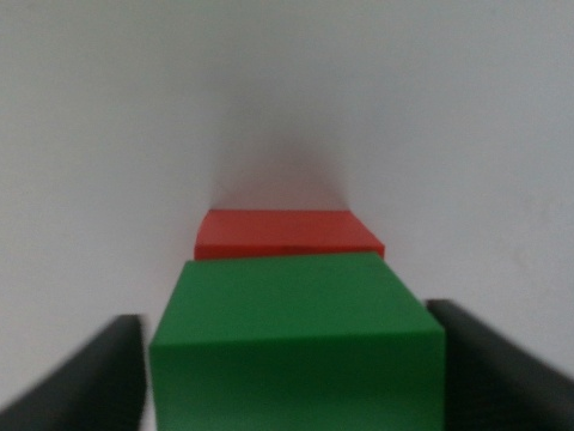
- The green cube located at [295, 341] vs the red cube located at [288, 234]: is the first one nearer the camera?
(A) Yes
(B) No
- A
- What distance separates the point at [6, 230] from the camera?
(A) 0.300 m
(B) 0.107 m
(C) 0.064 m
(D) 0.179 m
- D
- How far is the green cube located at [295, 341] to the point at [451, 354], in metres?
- 0.029 m
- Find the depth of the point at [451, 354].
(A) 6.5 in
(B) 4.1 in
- B
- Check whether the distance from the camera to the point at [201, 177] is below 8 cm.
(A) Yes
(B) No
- B
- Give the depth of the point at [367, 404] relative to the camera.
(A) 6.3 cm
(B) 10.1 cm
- B
